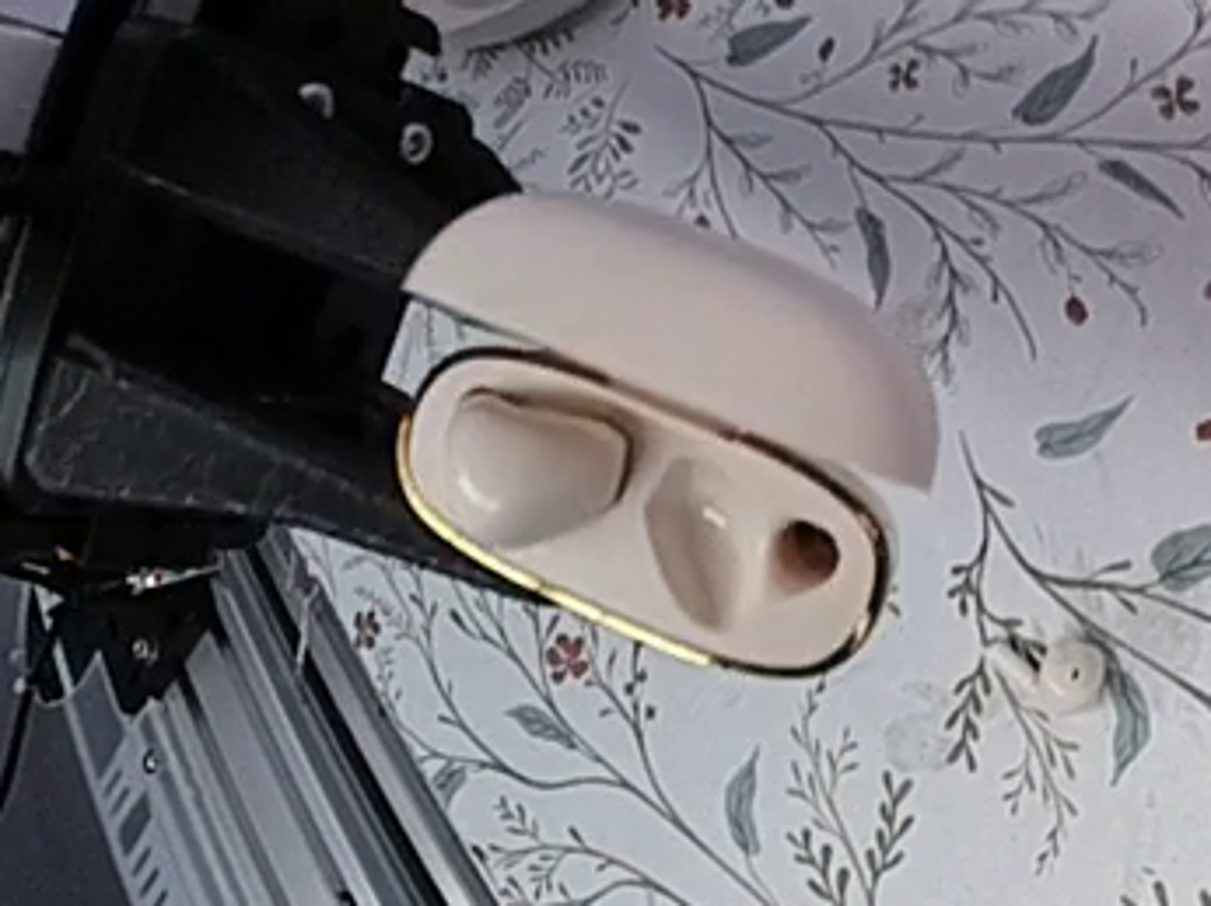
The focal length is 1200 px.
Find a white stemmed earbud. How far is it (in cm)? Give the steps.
Position in the image: (533, 470)
Edges: (454, 460), (613, 500)
Apparent size = √((613 − 454)² + (500 − 460)²) = 164 px
Real size ≈ 1.7 cm
Depth = focal length × real size / apparent size = 1200 × 1.7 / 164 = 12.4 cm
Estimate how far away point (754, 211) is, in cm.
36.4
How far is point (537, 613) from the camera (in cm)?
36.7
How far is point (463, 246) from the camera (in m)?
0.106
